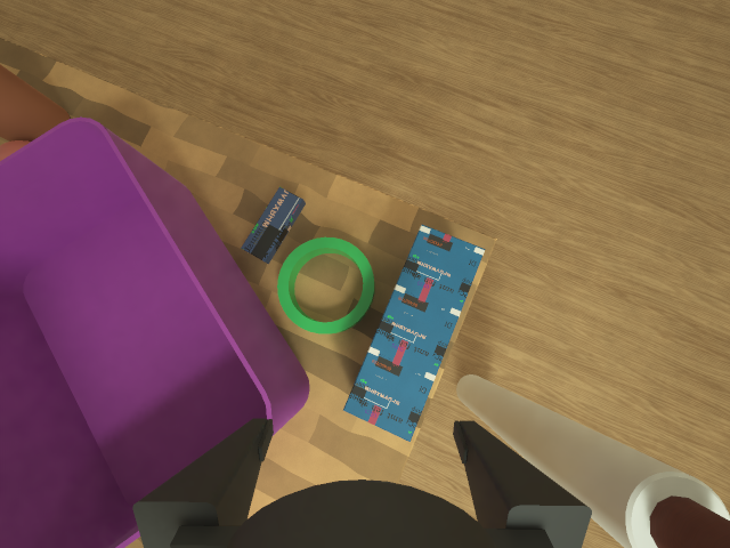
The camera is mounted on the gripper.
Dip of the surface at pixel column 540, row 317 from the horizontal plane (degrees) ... 0
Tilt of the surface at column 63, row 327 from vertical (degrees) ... 90
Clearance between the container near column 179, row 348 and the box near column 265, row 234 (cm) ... 1.6
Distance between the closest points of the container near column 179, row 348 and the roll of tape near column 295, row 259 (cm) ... 2.0
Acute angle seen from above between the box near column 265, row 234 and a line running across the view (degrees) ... 60
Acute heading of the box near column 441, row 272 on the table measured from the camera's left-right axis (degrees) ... 67
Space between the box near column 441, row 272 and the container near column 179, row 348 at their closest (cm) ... 4.4
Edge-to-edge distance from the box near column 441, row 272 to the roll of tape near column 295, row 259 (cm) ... 1.7
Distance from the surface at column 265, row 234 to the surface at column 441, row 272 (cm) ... 19.6
